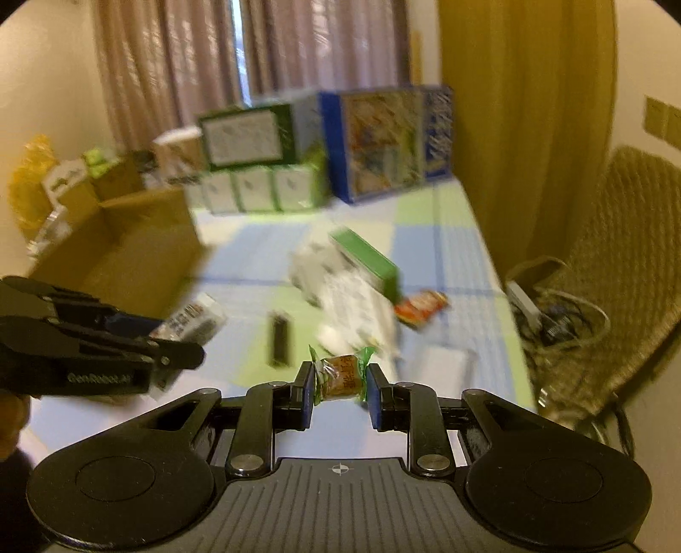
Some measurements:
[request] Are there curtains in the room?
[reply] Yes, curtains hang at the back of the room.
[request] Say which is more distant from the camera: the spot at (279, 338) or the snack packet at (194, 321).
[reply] spot at (279, 338)
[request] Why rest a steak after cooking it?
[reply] To help it keep its juices.
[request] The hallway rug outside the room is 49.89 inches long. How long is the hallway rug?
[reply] The hallway rug is 49.89 inches long.
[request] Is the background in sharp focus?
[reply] No, the background looks blurry.
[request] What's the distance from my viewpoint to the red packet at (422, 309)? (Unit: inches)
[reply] 14.7
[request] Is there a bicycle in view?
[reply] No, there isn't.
